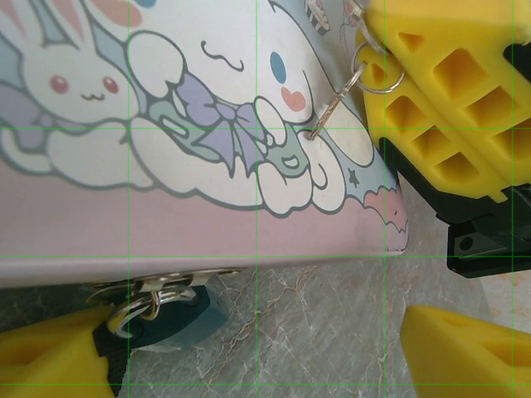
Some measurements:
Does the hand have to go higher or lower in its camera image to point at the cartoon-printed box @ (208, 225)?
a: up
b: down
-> a
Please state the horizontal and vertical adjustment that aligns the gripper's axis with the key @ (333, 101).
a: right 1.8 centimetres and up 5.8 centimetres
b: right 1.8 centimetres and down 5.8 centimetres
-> a
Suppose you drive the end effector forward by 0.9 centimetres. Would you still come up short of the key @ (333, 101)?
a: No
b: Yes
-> b
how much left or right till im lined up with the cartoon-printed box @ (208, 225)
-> Left 0.9 centimetres.
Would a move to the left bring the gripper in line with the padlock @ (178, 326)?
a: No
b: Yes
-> b
